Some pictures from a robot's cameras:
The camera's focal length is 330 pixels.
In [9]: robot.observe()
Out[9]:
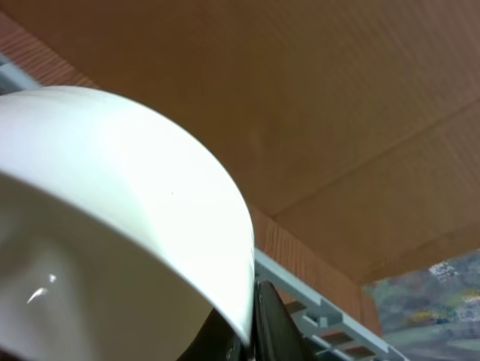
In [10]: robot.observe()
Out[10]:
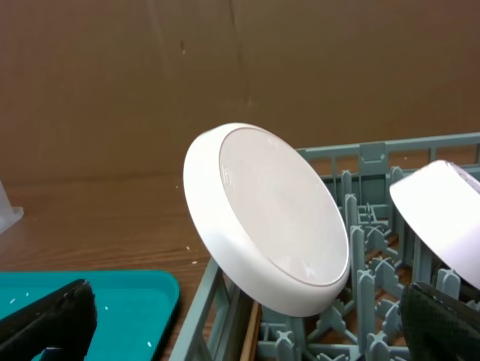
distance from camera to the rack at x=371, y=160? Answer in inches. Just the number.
15.8
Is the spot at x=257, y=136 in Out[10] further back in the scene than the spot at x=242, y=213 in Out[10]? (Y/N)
Y
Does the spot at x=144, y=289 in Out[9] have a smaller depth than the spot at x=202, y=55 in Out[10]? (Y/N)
Y
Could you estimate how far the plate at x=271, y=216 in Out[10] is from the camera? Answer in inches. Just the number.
9.6
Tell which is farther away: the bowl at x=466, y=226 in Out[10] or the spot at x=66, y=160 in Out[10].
spot at x=66, y=160 in Out[10]
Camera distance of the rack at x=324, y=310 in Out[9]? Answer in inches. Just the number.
10.1
